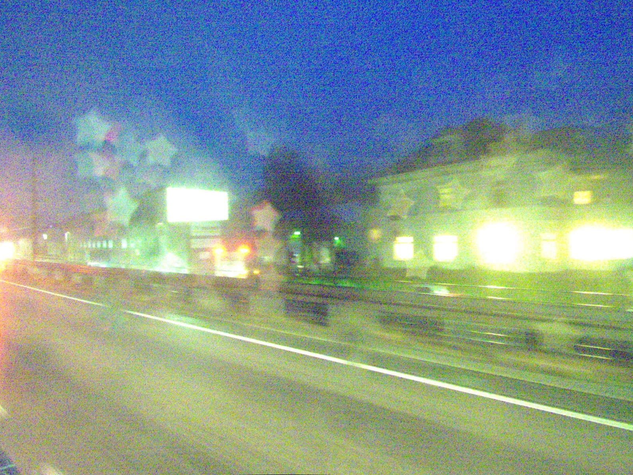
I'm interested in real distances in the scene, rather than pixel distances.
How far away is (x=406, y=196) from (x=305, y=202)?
14.8 meters

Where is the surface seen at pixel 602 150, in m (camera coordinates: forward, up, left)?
(26.07, 5.31, -17.82)

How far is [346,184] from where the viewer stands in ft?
180

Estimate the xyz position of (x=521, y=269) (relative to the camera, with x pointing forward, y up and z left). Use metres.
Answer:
(29.64, -2.24, -14.72)

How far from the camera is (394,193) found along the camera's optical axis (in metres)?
37.5

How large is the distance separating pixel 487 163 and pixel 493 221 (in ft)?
14.2

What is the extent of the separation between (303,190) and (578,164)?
2705cm

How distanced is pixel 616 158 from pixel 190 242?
45.2 m

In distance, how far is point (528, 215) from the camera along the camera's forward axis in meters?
29.2

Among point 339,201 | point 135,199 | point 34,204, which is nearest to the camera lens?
point 34,204

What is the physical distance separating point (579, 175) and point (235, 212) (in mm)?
28710

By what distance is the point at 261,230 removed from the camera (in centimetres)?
4957

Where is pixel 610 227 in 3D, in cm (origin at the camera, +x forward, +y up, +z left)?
(3059, 74, -2142)

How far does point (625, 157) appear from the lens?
26.3 meters

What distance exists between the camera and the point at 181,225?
5401 centimetres

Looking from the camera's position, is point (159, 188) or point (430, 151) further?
point (159, 188)

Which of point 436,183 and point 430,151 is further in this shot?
point 430,151

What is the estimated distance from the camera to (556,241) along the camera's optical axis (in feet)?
103

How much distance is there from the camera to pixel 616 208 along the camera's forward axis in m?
26.5

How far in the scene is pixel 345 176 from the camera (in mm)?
54600

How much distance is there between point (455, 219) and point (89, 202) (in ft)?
112

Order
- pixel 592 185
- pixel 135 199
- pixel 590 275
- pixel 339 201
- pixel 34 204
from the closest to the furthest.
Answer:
pixel 590 275, pixel 34 204, pixel 592 185, pixel 339 201, pixel 135 199

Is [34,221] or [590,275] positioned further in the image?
[34,221]
